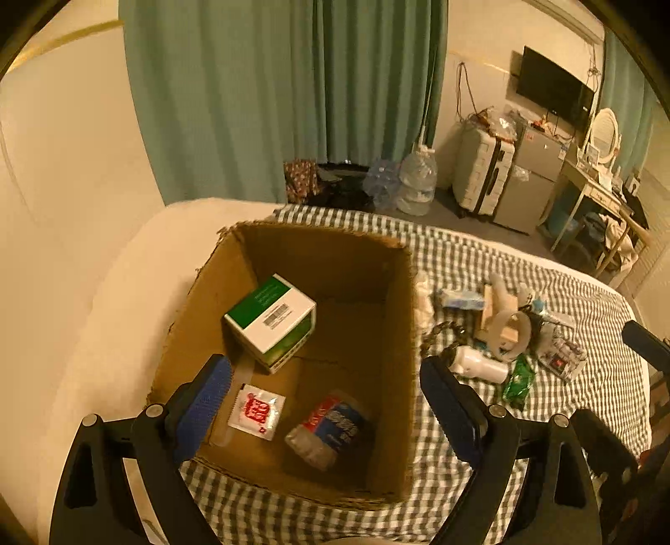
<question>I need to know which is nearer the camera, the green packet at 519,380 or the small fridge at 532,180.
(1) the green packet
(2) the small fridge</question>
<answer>1</answer>
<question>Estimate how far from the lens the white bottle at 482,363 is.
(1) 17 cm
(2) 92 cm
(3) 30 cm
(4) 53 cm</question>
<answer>3</answer>
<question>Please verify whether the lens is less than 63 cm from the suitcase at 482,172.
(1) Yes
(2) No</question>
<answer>2</answer>
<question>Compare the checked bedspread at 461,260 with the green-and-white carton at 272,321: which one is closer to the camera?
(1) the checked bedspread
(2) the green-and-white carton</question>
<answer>2</answer>
